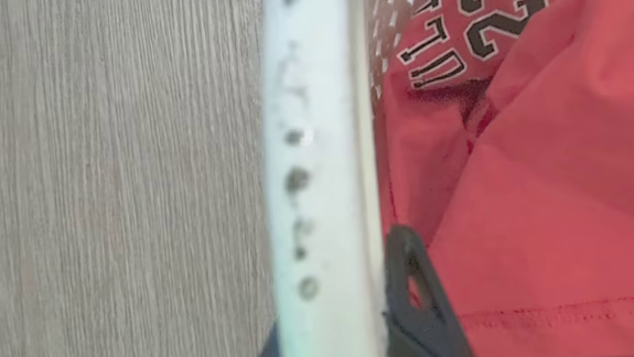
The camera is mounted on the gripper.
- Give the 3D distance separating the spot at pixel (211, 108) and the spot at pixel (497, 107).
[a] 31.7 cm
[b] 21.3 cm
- b
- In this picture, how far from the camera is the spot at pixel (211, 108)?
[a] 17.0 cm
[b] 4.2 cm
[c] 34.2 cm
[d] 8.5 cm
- c
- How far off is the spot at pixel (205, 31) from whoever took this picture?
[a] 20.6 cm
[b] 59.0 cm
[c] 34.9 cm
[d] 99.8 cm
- c
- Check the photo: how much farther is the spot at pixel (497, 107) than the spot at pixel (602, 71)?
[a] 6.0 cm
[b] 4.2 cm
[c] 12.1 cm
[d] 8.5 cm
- b
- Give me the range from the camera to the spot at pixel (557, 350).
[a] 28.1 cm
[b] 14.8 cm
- b
